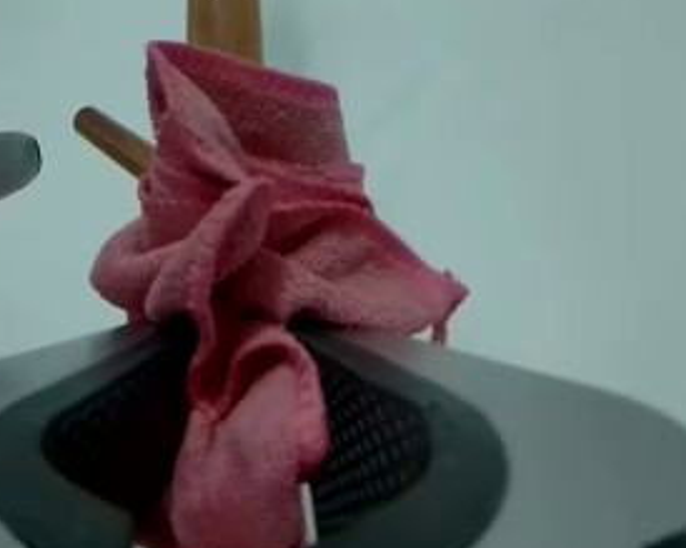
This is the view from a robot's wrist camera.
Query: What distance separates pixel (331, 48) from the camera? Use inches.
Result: Roughly 13.8 inches from the viewpoint.
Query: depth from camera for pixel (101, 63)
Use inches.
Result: About 17.3 inches from the camera.
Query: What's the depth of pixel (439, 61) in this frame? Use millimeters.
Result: That's 325 millimeters.
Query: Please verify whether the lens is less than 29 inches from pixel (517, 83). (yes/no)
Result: Yes
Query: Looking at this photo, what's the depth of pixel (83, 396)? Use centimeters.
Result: Close to 6.4 centimeters.
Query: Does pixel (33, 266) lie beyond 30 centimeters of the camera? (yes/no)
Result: Yes
